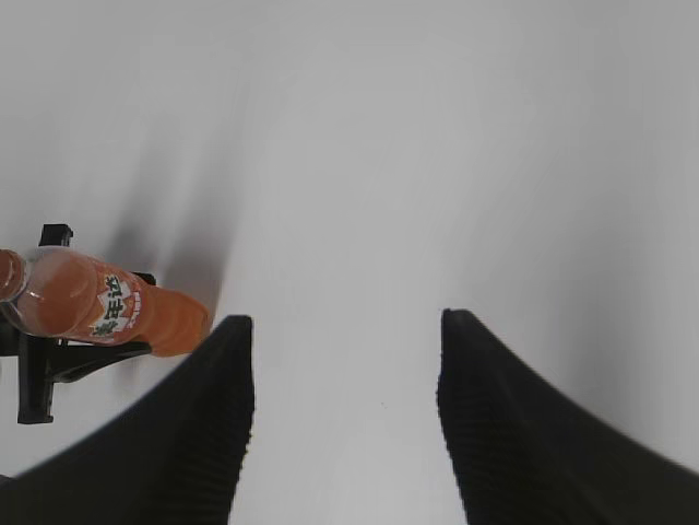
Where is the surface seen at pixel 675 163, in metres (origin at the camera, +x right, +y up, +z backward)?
(0.282, 0.068, -0.472)

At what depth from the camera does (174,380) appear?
0.09 m

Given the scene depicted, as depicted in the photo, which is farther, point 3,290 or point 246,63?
point 246,63

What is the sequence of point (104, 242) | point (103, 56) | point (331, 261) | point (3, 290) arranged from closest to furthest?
point (3, 290) → point (331, 261) → point (104, 242) → point (103, 56)

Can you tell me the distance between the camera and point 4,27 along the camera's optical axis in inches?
27.34

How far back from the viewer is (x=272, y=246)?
20.95 inches

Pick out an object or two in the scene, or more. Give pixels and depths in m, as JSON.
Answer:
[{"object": "bottle", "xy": [104, 305], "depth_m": 0.377}]

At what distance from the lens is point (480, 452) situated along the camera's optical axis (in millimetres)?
91

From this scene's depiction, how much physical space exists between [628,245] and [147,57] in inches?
21.61

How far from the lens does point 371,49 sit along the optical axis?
569mm

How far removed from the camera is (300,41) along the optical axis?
23.27 inches

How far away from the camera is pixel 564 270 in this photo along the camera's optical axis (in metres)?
0.47

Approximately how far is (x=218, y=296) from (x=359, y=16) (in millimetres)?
333

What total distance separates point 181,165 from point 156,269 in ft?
0.38

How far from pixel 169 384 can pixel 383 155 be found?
463mm

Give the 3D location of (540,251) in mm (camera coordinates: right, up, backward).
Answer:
(166, -8, -476)

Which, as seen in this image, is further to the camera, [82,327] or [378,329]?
[378,329]

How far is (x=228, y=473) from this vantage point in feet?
0.33
